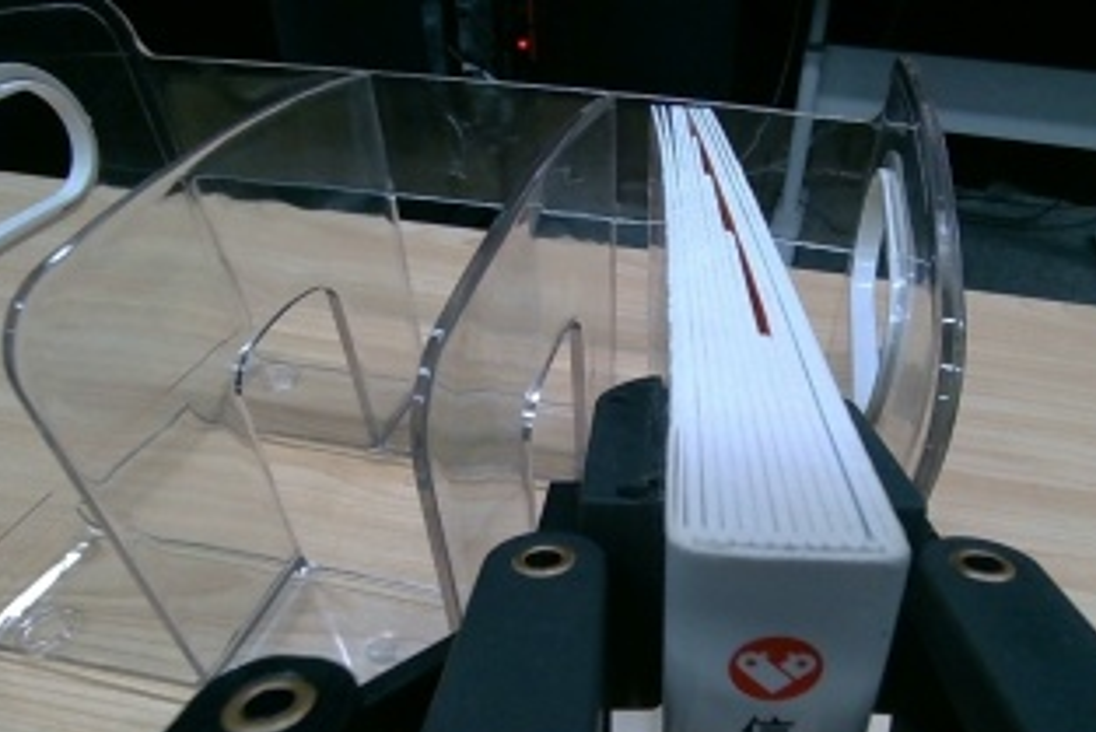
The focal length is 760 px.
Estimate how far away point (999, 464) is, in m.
0.288
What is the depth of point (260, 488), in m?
0.213
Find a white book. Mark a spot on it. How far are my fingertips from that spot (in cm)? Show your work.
Where the fingertips would meet: pixel (717, 464), depth ≈ 11.2 cm
White book: pixel (789, 551), depth ≈ 6.5 cm
Forward = object depth − fingertip depth = 6.5 − 11.2 = -4.7 cm
Right of the fingertips ≈ 0.3 cm
Down from the fingertips ≈ 0.5 cm
Straight-line distance = √(forward² + right² + down²) = √((-4.7)² + 0.3² + 0.5²) = 4.7 cm
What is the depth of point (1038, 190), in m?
1.900
